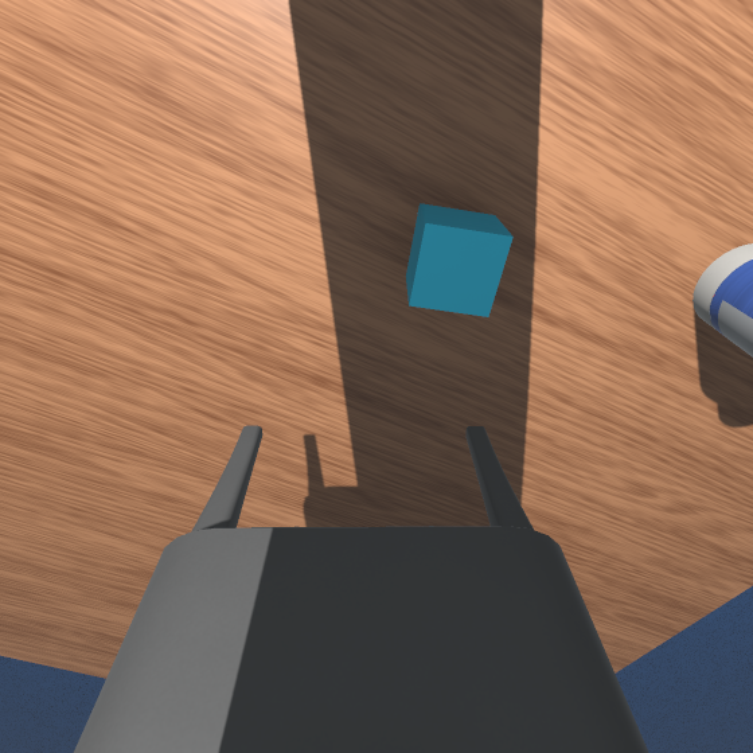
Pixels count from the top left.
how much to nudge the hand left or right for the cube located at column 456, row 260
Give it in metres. Roughly 0.040 m to the right.
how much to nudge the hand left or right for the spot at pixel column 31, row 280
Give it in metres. Roughly 0.177 m to the left.
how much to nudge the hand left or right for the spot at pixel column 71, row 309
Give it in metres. Roughly 0.162 m to the left.
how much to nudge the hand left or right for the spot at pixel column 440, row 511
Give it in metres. Roughly 0.053 m to the right.
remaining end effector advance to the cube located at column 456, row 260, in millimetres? Still 55 mm.
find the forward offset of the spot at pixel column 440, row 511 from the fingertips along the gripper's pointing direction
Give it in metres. Looks like 0.094 m.
